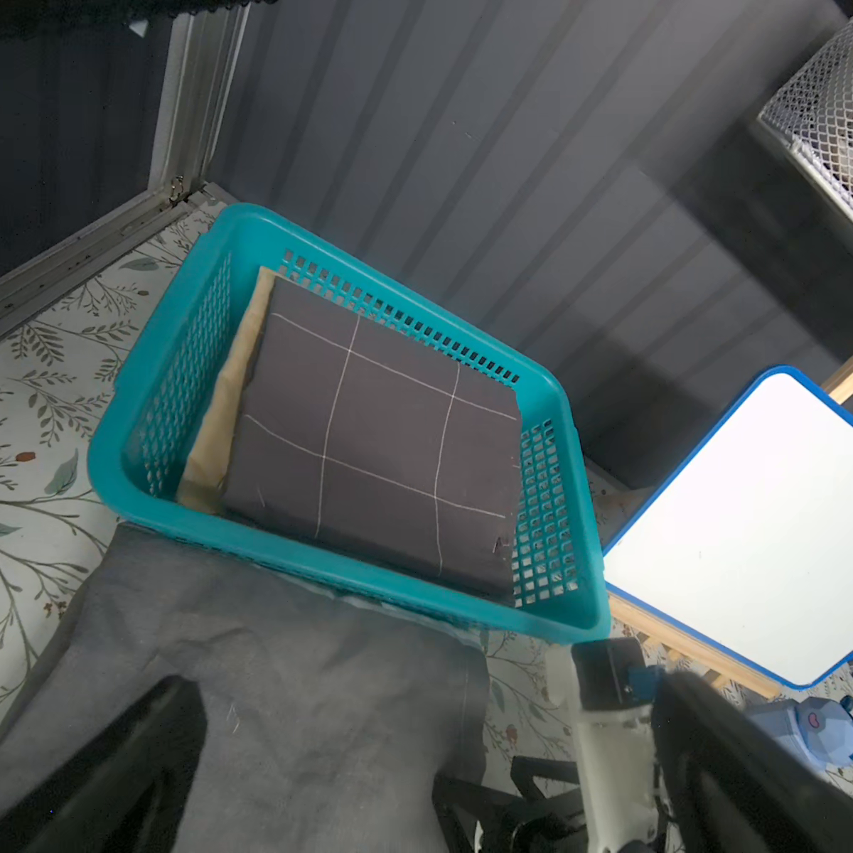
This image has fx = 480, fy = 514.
Verify: width of the teal basket seen at (146, 431) > 35in?
nope
Can you see whether the teal basket seen at (146, 431) or the grey cloth seen at (374, 460) is farther from the camera?
grey cloth
